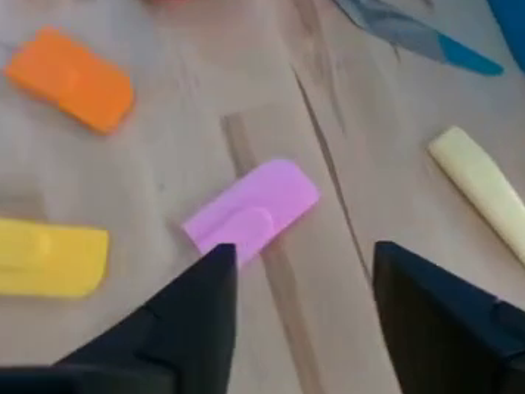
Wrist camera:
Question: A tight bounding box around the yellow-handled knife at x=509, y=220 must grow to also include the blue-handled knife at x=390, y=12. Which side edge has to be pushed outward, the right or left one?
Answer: left

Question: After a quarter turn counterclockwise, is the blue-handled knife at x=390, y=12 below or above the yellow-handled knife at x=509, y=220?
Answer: below

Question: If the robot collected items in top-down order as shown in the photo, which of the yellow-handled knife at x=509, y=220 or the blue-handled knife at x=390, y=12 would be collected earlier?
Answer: the blue-handled knife

